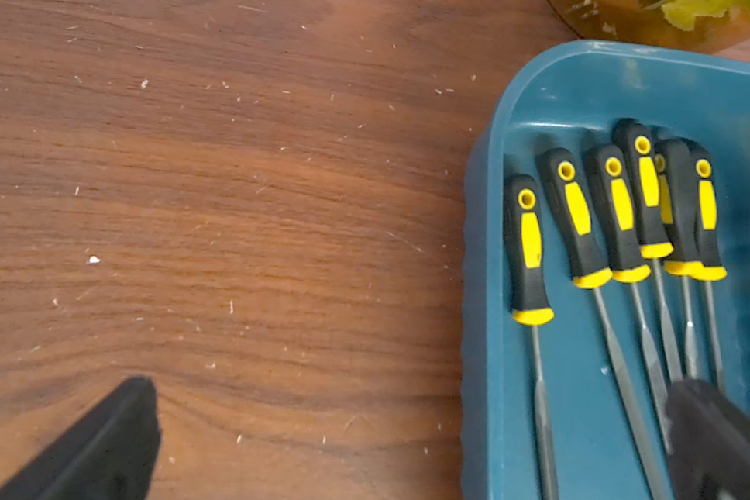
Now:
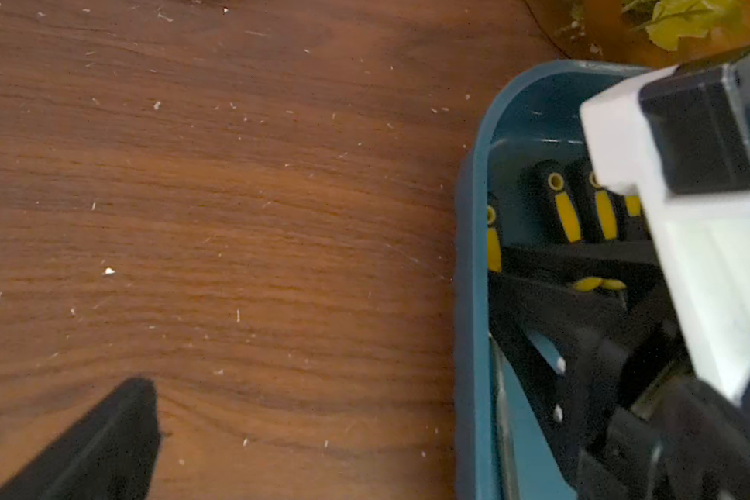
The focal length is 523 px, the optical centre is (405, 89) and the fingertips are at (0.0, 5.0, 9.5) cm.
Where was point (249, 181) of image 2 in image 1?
[242, 165]
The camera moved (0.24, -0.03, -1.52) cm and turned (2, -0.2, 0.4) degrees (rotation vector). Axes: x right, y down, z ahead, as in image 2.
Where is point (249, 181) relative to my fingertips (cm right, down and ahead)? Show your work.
Match in image 1: (242, 165)
Lens distortion: small
Corrected for the turn = (242, 165) rotated by (-2, 0.2, -0.4) degrees = (244, 185)
Parallax in x = 244 − 249 = -5 px, too small to triangulate
Depth by eye ≈ 24.9 cm
Right of the camera ≈ -7.4 cm
Down from the camera ≈ 4.1 cm
Offset = (right, down, depth) − fingertips = (-7.4, 4.1, 24.9) − (0.0, 5.0, 9.5) = (-7.4, -0.9, 15.4) cm
If I closed now, would that point be between the fingertips? no
